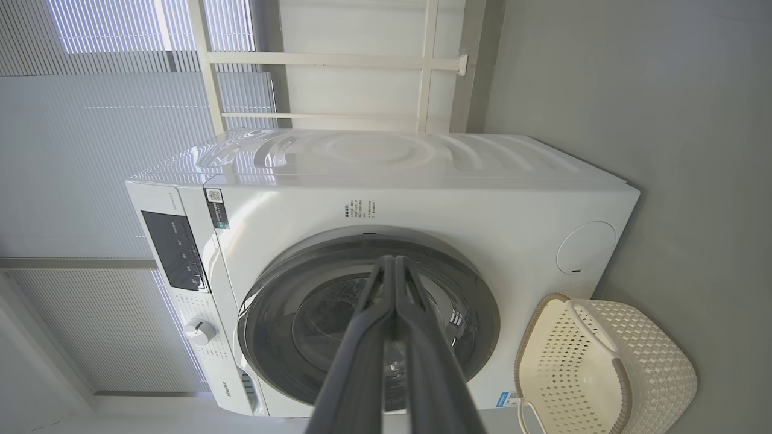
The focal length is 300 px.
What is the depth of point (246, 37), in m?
0.97
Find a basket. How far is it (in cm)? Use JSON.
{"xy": [597, 374], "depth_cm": 54.6}
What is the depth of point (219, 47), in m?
0.98
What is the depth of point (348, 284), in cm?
49.2
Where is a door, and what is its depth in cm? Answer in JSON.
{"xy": [265, 320], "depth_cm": 47.8}
